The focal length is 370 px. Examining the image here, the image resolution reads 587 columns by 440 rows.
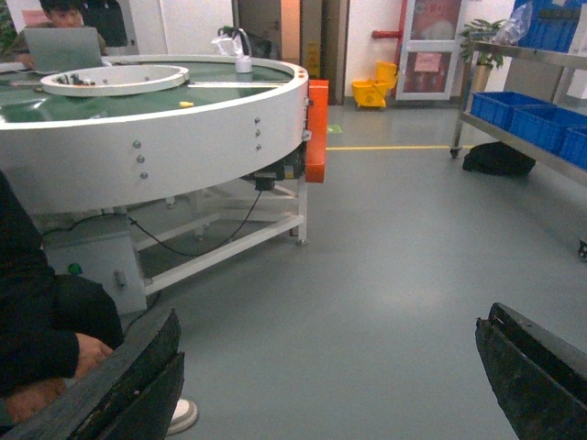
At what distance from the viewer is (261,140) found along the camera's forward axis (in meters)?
1.23

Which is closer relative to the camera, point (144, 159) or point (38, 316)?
point (38, 316)

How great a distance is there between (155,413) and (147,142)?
1022mm

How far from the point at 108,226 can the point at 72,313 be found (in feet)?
1.54

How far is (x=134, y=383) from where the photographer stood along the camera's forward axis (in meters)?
0.07

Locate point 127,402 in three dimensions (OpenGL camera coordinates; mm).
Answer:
(-35, -34, -73)

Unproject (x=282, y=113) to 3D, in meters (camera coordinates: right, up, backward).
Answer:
(-0.068, 0.410, -1.294)

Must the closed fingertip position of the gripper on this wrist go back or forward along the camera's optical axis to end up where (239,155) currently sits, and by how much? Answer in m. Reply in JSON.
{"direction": "forward", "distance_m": 1.082}

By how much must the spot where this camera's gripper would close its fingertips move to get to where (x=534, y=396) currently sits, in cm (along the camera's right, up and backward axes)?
(4.4, -1.5, 1.7)

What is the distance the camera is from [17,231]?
2.473 feet

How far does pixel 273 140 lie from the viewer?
128.6 centimetres

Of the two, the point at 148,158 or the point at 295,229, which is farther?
the point at 295,229

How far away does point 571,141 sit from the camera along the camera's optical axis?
1.94 m

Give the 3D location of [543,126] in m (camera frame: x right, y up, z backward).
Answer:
(1.384, 0.601, -2.114)

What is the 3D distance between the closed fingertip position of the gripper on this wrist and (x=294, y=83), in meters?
1.44

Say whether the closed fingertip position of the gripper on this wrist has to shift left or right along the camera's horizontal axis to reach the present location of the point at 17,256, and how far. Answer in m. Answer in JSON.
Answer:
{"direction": "left", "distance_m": 0.586}

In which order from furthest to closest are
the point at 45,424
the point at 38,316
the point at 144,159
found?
the point at 144,159
the point at 38,316
the point at 45,424

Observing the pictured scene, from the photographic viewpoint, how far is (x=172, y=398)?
0.350 feet

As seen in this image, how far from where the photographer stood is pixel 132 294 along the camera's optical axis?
126.0 centimetres

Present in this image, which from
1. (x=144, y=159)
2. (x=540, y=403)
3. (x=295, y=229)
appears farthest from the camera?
(x=295, y=229)

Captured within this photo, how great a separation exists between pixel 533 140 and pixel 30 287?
2.51 m

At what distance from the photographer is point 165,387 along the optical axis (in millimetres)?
97

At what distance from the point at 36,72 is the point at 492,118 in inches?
109.06

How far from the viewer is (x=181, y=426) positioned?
1063 mm

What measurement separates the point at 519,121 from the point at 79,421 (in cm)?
274.9

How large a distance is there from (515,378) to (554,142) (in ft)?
7.98

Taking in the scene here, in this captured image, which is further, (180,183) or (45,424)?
(180,183)
